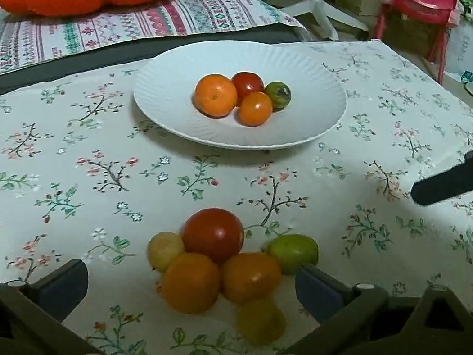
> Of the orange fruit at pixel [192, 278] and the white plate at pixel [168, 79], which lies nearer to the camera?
The orange fruit.
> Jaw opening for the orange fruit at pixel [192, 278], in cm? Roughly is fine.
3 cm.
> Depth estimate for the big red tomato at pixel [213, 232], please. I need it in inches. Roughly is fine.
8 in.
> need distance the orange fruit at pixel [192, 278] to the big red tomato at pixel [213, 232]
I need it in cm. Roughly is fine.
3 cm.
